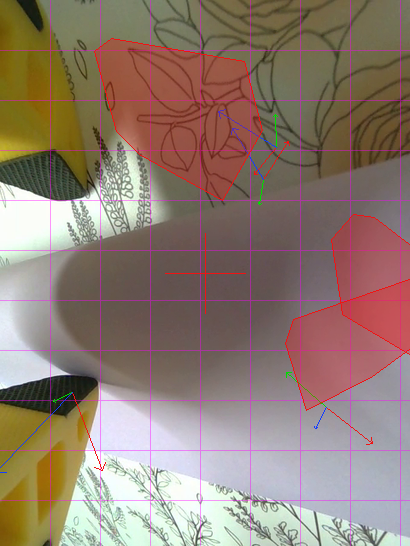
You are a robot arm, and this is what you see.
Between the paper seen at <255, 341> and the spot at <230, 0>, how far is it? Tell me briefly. Around 6.5 centimetres.
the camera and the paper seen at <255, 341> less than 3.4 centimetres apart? no
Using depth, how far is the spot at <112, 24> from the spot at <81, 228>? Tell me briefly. ~5.0 centimetres
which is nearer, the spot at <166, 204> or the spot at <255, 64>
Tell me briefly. The spot at <255, 64> is closest.
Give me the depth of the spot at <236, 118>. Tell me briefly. It's about 6.2 centimetres away.
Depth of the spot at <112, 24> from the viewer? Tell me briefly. It's roughly 6.7 centimetres from the lens.
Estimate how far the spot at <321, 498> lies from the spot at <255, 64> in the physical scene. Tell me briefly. It comes to 10.4 centimetres.
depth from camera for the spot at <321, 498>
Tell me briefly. The camera is 8.8 centimetres from the spot at <321, 498>.
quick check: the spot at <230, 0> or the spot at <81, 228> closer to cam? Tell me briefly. It's the spot at <230, 0>.
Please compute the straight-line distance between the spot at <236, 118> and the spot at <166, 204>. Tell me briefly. About 2.5 centimetres, straight-line.
